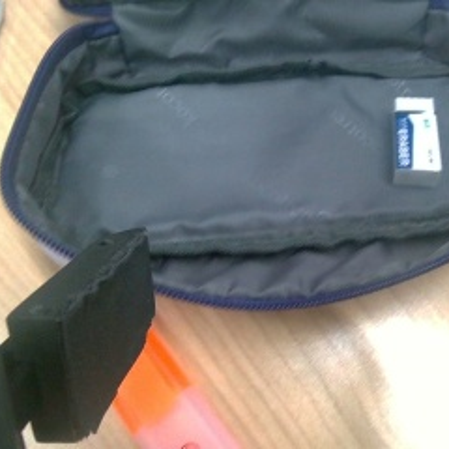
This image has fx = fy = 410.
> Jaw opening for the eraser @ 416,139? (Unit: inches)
0.7in.
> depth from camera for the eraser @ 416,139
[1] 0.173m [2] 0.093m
[1]
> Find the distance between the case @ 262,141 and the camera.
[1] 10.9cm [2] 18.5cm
[2]
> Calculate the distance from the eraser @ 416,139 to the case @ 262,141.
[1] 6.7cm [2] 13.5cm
[1]
